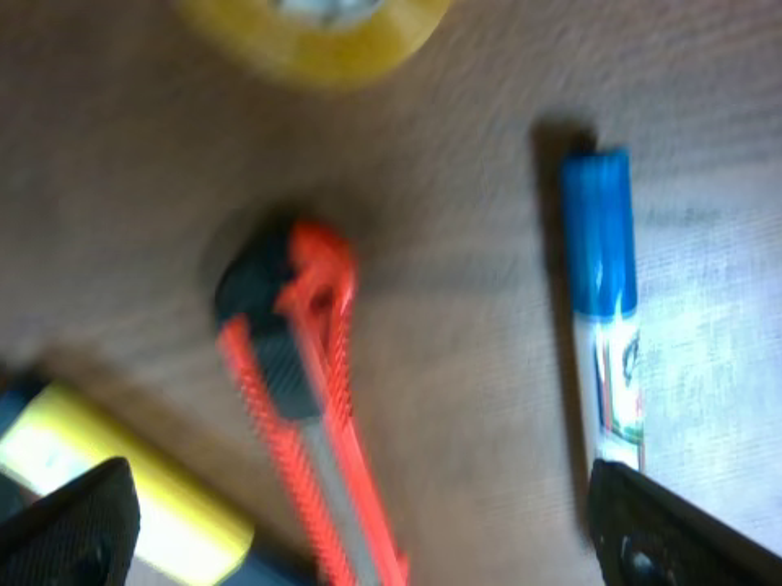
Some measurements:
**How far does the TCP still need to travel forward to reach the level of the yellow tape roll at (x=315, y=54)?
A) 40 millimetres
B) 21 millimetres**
A) 40 millimetres

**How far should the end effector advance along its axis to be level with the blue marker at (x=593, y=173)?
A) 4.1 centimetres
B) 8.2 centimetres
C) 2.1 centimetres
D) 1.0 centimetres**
A) 4.1 centimetres

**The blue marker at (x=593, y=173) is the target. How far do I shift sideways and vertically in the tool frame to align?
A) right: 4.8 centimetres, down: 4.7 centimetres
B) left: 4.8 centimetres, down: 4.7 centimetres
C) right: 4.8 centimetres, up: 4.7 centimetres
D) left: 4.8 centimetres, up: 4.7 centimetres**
C) right: 4.8 centimetres, up: 4.7 centimetres

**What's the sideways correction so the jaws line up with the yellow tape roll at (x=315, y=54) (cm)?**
Left: 1.0 centimetres.

